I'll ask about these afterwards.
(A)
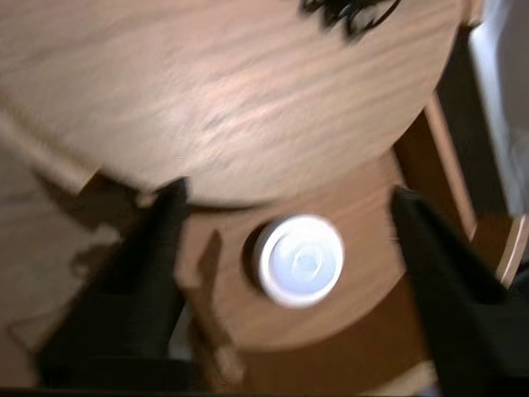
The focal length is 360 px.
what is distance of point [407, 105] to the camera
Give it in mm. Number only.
269
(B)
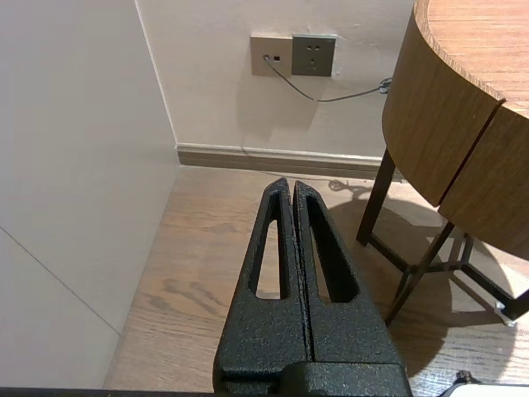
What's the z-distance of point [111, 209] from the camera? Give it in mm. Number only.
689
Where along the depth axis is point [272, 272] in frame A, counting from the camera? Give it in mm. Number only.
299
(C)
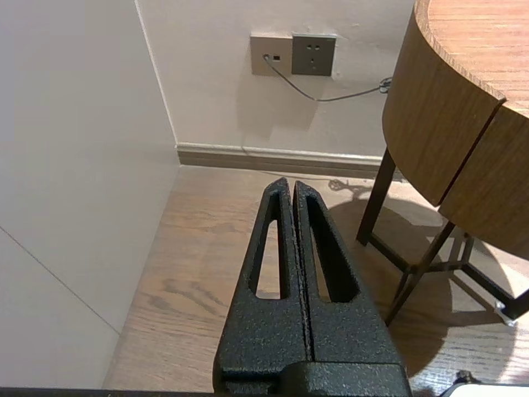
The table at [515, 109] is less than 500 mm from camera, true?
yep
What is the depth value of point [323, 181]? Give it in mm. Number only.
1017
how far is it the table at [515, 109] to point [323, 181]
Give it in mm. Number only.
717
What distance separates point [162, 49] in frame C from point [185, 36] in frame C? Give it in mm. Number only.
61
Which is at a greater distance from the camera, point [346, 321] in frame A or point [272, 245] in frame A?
point [346, 321] in frame A
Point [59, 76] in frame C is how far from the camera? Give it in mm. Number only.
511
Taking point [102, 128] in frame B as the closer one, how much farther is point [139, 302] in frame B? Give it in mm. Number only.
178
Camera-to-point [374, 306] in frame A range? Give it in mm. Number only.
382
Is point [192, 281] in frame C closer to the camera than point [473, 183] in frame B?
nope
